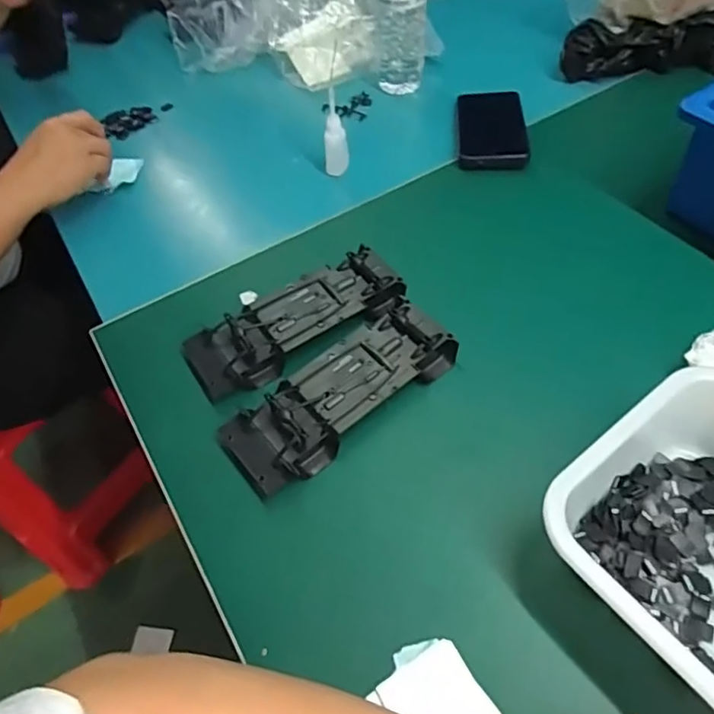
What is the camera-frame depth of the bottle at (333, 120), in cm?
60.8
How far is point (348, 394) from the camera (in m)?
0.420
